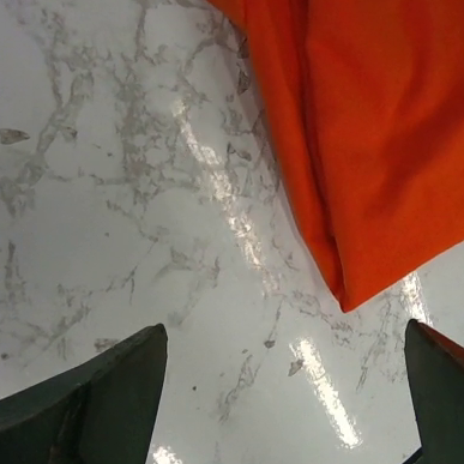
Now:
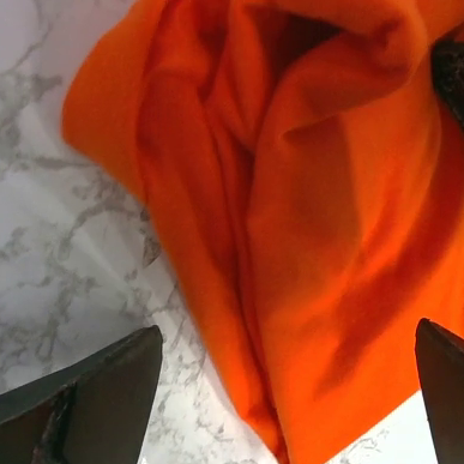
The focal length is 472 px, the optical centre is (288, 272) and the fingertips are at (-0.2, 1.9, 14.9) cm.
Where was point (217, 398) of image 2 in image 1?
[288, 225]
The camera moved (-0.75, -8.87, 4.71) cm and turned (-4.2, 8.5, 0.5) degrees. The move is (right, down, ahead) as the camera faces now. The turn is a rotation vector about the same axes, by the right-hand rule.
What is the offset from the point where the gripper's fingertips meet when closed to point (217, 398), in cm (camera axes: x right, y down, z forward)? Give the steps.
Same point in image 1: (288, 225)
Lens distortion: small
With the camera's turn undone = (288, 225) rotated by (4.2, -8.5, -0.5) degrees = (216, 189)
Disparity in y = 189 - 398 = -209 px
Pixels from centre = 189 - 272 = -83 px
Depth = (focal length * move down - pixels from centre * move ahead) / disparity = (472 * (-8.87) - (-83) * 4.71) / (-209) = (-4186.64 - (-390.93)) / (-209) = -3795.71 / (-209) = 18.2 cm
Right of the camera = (x - centre x) * depth / focal length = (217 - 288) * 18.2 / 472 = -2.7 cm
Down from the camera = (y - centre y) * depth / focal length = (398 - 272) * 18.2 / 472 = 4.9 cm
From the fingertips = (right, down, depth) - fingertips = (-2.7, 4.9, 18.2) - (-0.2, 1.9, 14.9) = (-2.5, 3.0, 3.3) cm
Between the fingers? no
